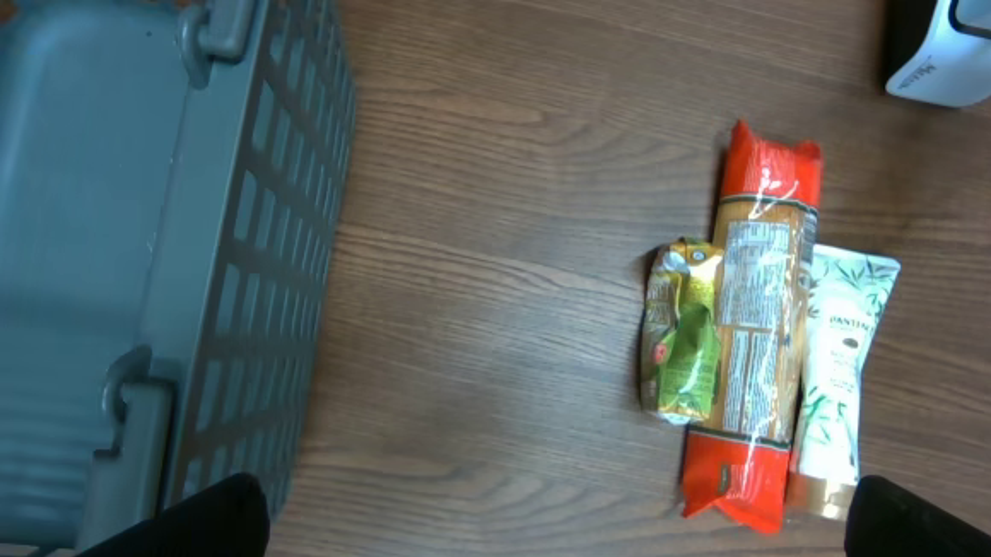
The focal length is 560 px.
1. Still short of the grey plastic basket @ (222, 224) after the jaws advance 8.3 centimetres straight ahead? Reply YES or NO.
YES.
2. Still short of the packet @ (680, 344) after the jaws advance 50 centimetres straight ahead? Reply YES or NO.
NO.
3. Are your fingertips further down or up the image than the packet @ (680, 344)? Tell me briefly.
The fingertips are further down in the image.
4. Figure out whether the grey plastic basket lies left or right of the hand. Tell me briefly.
Should be left.
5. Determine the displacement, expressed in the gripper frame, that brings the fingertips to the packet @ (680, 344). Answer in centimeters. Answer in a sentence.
Go 9 centimetres to the right, 12 centimetres down and 27 centimetres forward.
